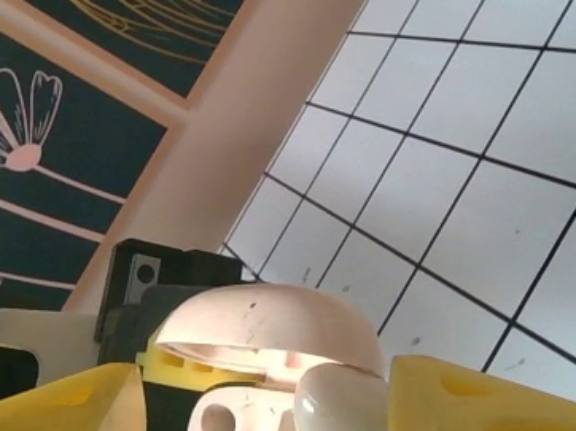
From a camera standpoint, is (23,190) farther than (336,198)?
Yes

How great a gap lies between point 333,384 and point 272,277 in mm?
562

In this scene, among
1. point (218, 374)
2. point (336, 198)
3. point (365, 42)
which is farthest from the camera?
point (365, 42)

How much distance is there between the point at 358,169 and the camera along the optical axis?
0.627 m

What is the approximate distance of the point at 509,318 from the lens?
430 millimetres

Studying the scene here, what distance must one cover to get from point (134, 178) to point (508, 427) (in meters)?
0.743

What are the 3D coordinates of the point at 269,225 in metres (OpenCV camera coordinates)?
(-0.021, 0.010, 0.711)

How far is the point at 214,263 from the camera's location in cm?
21.2

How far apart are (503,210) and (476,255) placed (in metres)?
0.038

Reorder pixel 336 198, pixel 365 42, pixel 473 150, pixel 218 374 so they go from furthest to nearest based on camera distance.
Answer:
pixel 365 42 → pixel 336 198 → pixel 473 150 → pixel 218 374

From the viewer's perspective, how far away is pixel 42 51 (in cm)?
69.1

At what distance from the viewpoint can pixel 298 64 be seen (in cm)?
82.1

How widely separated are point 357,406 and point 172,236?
73.6cm

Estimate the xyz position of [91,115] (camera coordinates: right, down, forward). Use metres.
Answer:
(-0.237, -0.121, 0.737)

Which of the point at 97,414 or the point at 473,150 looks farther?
the point at 473,150

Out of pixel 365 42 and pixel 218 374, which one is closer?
pixel 218 374

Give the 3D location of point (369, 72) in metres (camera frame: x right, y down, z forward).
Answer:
(0.090, -0.158, 0.686)

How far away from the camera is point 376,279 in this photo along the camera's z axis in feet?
1.778

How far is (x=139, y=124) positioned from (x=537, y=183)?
483 millimetres

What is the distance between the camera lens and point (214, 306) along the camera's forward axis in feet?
0.387

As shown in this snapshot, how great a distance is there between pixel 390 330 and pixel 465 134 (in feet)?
0.569

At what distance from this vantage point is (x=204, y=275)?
207mm

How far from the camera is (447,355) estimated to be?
17.93 inches
